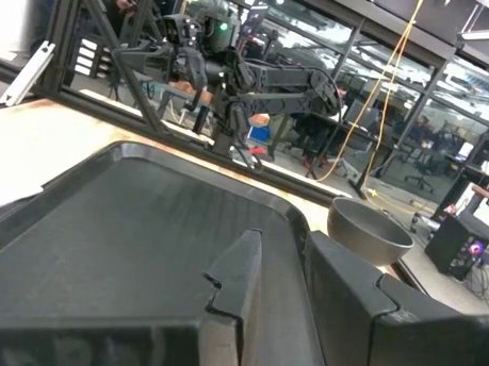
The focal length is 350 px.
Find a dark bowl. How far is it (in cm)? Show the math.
Pixel: (389, 246)
Endpoints: (330, 207), (402, 255)
Span in the image = sqrt((402 - 330)^2 + (255 - 207)^2) = 87 px
Physical span ≈ 13.4 cm
Depth = focal length * physical span / span in the image = 350 * 13.4 / 87 = 53.9 cm
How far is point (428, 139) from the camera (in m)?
4.412
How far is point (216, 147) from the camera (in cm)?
74.8
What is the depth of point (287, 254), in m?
0.519
